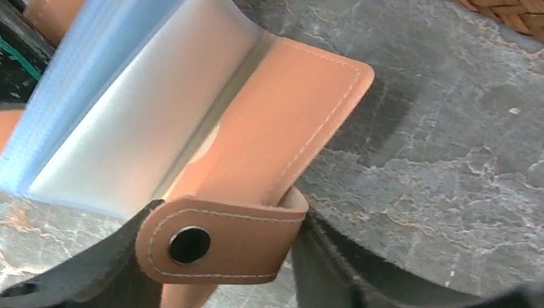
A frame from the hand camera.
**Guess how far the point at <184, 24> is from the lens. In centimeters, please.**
approx. 12.9 centimeters

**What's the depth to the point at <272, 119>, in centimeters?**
approx. 13.7 centimeters

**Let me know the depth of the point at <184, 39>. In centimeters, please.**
approx. 13.1 centimeters

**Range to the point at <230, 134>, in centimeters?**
approx. 14.3 centimeters

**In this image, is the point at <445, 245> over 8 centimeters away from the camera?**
yes

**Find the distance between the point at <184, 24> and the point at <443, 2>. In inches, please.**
approx. 4.1 inches

